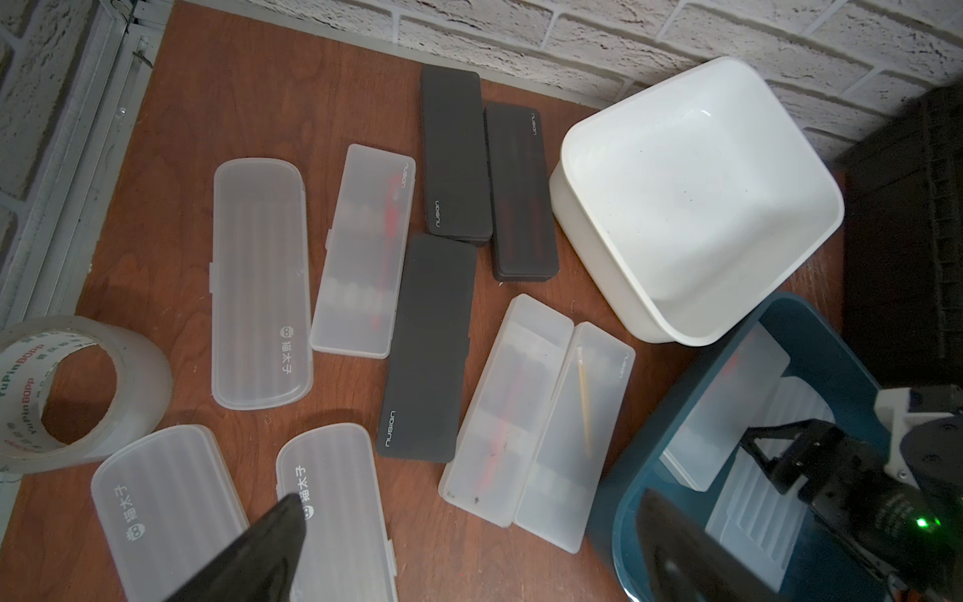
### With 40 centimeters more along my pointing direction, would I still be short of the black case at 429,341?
No

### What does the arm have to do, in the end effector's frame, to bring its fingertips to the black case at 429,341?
Shift 4.2 centimeters left, 8.1 centimeters down and 20.5 centimeters forward.

